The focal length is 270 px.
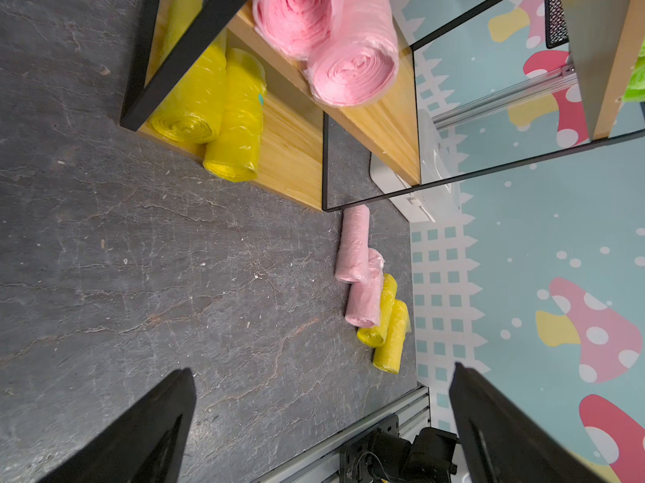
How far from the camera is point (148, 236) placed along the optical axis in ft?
0.816

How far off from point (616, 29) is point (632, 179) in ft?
2.067

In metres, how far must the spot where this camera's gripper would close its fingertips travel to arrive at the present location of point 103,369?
0.214

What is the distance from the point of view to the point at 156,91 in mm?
187

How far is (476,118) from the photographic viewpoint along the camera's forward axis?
31.05 inches

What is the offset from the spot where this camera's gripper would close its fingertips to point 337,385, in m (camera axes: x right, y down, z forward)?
(0.025, 0.167, 0.341)

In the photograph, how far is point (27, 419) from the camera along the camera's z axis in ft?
0.593

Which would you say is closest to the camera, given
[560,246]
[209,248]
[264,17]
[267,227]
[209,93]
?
[264,17]

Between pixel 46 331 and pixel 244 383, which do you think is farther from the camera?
pixel 244 383

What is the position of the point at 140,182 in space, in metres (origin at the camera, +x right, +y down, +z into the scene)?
(-0.170, -0.052, 0.249)

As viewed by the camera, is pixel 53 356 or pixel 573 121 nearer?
pixel 53 356

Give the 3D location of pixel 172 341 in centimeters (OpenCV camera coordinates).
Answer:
(-14.2, 8.8, 25.5)

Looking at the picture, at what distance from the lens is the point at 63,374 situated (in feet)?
0.644

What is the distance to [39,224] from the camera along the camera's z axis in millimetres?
194

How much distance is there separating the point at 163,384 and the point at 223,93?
0.862 feet

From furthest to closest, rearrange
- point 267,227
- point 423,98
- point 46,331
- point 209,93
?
point 423,98 → point 267,227 → point 209,93 → point 46,331

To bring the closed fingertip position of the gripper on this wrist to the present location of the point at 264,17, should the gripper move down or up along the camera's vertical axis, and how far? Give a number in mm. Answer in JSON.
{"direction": "up", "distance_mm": 162}

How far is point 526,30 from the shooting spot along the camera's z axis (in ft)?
1.904

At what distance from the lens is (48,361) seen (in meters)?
0.191

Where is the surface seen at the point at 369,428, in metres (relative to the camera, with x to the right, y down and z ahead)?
(0.084, 0.310, 0.487)

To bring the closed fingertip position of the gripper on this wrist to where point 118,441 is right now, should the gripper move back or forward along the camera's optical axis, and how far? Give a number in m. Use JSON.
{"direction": "back", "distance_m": 0.028}

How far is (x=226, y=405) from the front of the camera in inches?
11.41

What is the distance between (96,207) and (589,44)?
41.2cm

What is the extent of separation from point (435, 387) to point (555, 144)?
643 mm

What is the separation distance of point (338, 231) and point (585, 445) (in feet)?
2.013

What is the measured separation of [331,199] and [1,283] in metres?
0.395

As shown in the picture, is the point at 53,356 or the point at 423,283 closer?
the point at 53,356
